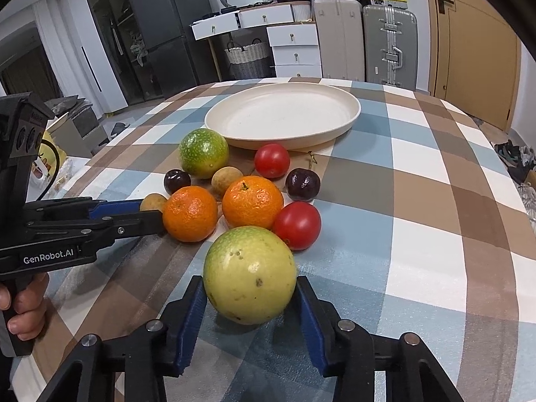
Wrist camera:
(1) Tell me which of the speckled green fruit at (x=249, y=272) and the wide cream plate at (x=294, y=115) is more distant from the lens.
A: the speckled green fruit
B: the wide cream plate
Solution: B
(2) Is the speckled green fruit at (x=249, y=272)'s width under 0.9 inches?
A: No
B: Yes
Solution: A
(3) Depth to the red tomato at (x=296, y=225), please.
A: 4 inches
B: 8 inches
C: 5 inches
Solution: C
